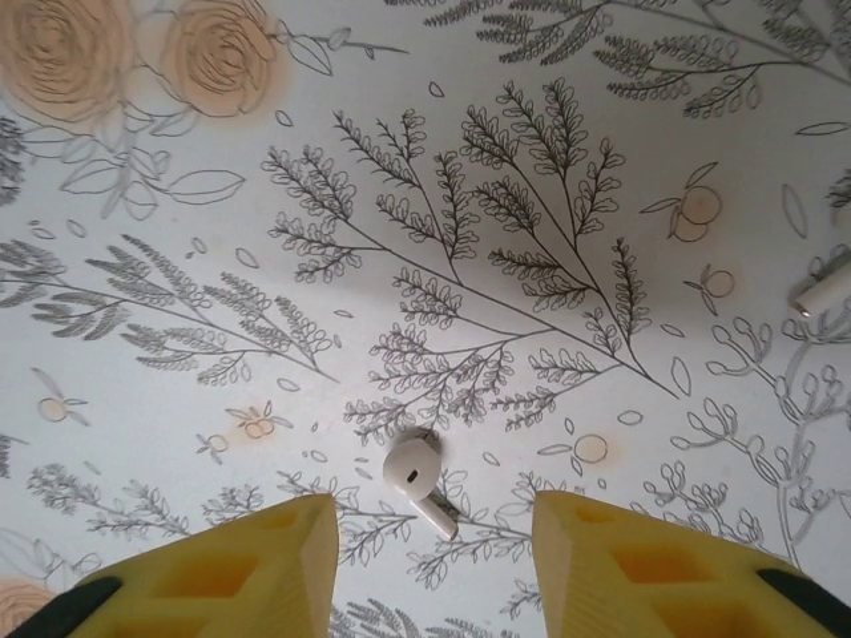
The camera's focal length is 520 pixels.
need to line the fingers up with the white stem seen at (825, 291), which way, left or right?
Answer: right
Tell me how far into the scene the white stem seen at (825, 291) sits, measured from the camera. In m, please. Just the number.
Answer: 0.126
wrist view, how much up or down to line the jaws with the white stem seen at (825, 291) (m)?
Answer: up: 0.024
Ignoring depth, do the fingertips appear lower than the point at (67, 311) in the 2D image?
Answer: yes
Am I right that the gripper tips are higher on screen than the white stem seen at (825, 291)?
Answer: no
